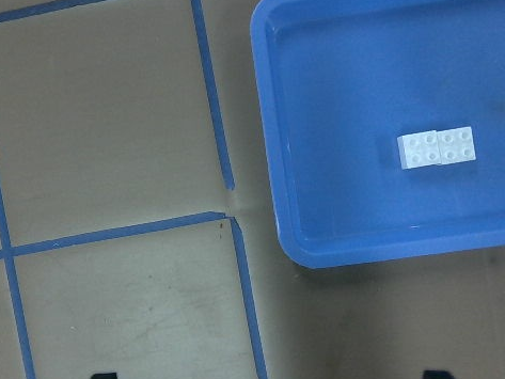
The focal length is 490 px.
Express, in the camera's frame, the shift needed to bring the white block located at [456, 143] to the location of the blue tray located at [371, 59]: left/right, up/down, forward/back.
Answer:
left by 8 centimeters / up by 9 centimeters / forward by 2 centimeters
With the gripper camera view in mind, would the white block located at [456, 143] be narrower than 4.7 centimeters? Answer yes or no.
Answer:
yes
